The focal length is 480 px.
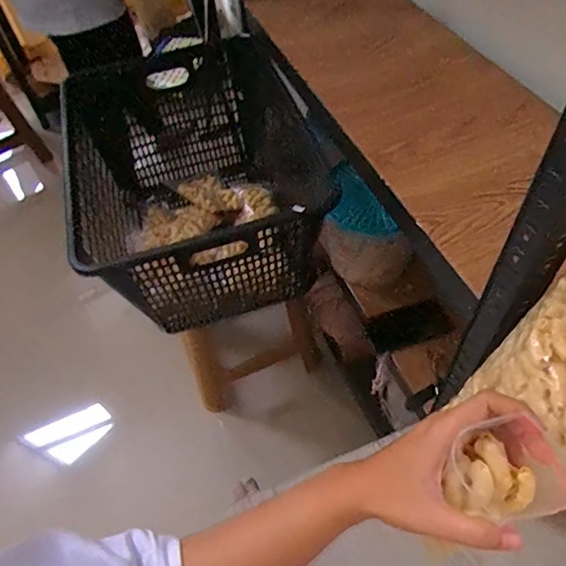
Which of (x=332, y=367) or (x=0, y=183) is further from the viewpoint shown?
(x=0, y=183)

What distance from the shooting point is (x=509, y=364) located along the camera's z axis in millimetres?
438

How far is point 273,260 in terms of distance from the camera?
0.866 m

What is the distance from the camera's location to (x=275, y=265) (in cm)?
89.1

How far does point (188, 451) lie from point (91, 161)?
0.928 m

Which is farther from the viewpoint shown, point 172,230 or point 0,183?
point 0,183

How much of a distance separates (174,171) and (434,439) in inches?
46.04

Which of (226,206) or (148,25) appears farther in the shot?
(148,25)

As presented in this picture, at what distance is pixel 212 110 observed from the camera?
4.149 feet

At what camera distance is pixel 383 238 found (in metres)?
0.969

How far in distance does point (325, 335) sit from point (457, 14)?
87.8cm

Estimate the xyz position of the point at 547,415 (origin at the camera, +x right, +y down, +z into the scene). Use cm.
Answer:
(20.9, 10.5, 38.2)

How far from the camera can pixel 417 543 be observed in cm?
49.2

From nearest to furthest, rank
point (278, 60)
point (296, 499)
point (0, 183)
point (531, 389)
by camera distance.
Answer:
point (296, 499) → point (531, 389) → point (278, 60) → point (0, 183)

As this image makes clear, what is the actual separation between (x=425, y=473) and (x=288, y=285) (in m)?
0.683

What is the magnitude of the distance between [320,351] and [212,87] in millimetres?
778

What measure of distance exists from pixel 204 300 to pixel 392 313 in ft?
1.315

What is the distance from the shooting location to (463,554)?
48.5 centimetres

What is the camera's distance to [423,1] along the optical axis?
115.1 cm

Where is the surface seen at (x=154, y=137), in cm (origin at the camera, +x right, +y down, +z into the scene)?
(-32.5, -36.9, 121.9)

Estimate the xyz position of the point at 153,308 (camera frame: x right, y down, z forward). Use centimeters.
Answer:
(-24.6, 4.9, 91.4)

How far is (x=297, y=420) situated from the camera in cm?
150.7

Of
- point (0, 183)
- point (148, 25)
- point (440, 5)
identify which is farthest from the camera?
point (0, 183)
